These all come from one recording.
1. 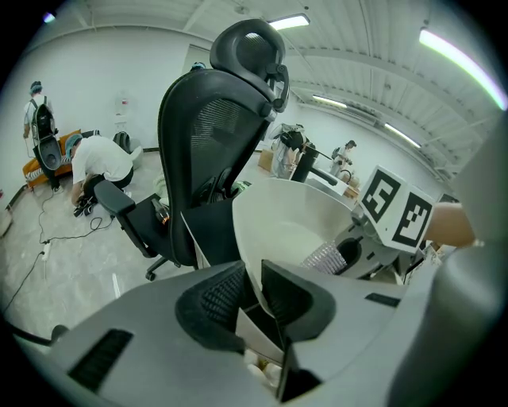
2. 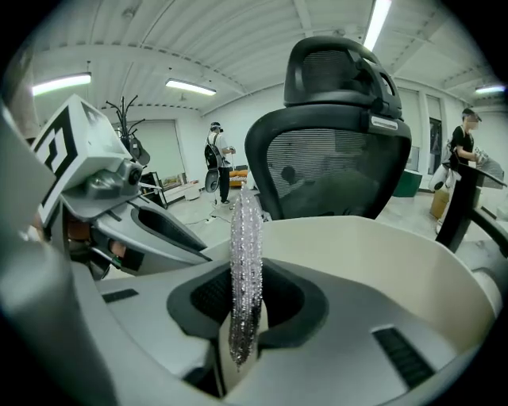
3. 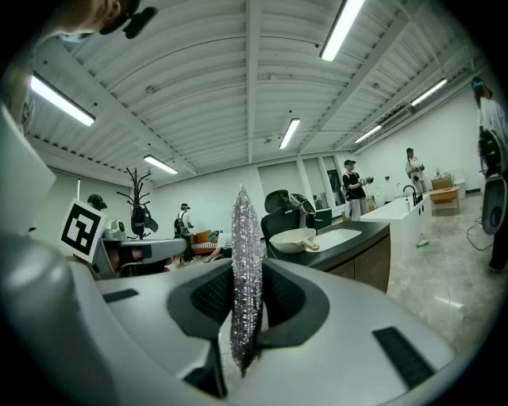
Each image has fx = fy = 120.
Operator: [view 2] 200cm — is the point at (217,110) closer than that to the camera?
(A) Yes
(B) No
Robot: B
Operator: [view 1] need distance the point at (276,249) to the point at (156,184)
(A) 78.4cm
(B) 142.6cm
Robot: A
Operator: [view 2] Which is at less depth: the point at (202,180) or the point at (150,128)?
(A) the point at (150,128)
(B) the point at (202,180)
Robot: A
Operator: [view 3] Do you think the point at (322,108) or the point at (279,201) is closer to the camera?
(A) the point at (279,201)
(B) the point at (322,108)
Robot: A
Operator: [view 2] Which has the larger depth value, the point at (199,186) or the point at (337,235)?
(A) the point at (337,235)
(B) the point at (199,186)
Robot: B
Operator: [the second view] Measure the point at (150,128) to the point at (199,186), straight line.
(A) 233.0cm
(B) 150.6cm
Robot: A
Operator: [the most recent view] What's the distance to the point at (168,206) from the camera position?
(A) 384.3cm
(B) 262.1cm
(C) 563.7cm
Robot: A
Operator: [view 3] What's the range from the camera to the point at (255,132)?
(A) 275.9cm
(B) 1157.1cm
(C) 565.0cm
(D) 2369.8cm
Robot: A
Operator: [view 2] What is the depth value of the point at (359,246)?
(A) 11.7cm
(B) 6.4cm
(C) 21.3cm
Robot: A
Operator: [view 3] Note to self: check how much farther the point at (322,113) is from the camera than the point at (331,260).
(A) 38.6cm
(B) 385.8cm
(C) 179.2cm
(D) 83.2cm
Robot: C
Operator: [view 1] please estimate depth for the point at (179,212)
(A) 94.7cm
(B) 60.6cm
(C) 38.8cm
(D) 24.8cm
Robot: D
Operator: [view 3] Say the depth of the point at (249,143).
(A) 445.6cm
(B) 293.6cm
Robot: B
